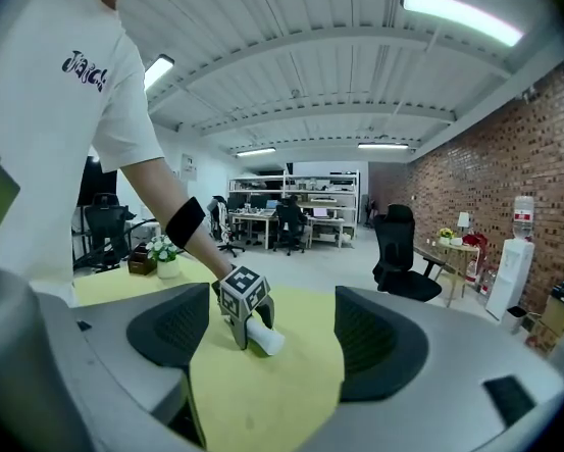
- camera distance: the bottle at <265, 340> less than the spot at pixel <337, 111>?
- Yes
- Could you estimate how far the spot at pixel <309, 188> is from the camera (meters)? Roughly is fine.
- 4.18 m
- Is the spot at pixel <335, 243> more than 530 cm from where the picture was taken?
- No
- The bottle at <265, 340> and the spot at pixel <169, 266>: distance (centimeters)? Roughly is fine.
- 54 cm
